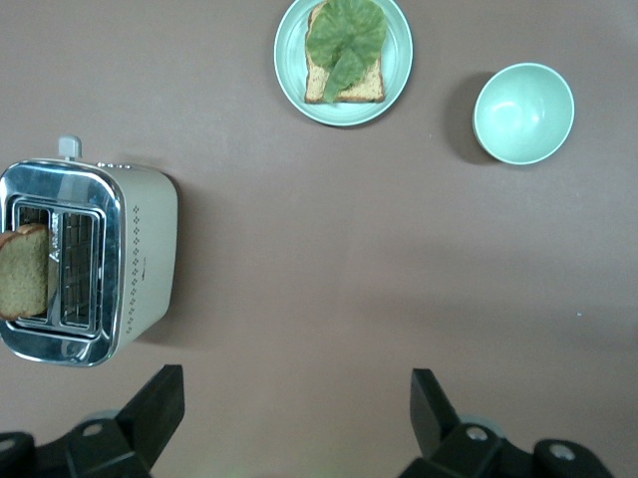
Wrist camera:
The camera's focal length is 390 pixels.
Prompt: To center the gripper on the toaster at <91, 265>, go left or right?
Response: left

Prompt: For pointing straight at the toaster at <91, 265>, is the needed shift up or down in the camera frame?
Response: up

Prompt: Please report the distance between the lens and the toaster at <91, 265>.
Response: 45.4 cm

